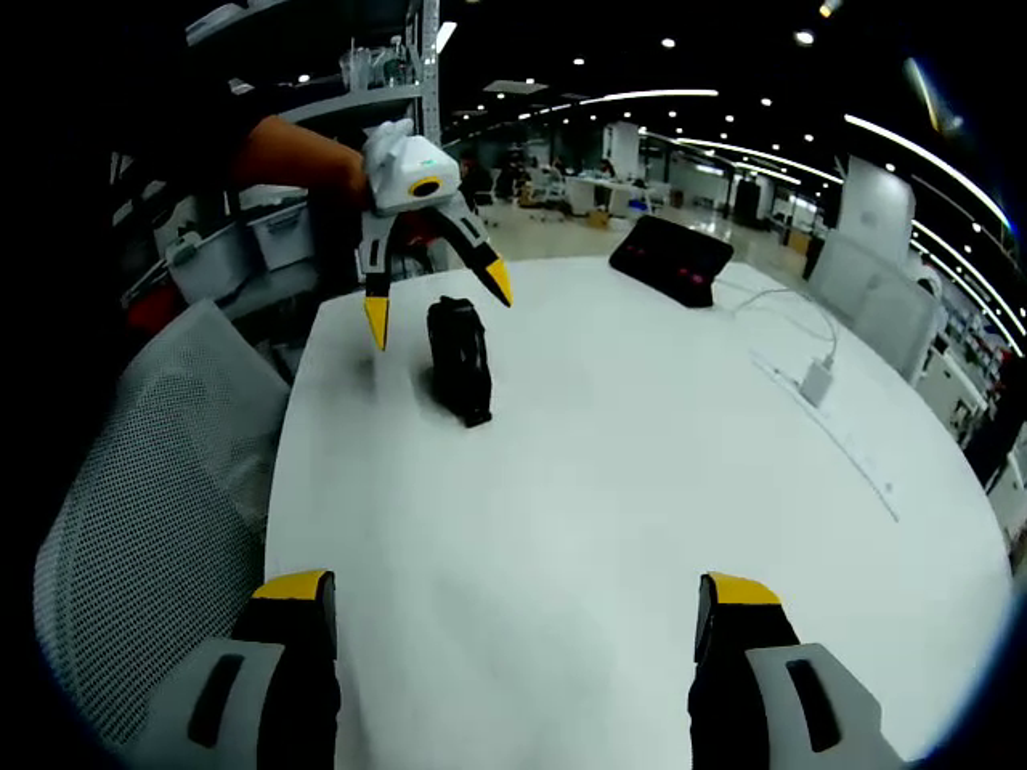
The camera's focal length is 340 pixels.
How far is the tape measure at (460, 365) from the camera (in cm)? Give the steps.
Real span ≈ 11.6 cm
Edge pixels: (454, 299), (466, 426)
Apparent span = √((466 − 454)² + (426 − 299)²) = 128 px
Distance from the camera = focal length × real span / apparent span = 340 × 11.6 / 128 = 30.8 cm
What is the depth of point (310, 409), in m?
0.316
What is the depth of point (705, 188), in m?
3.913
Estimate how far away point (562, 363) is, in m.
0.359
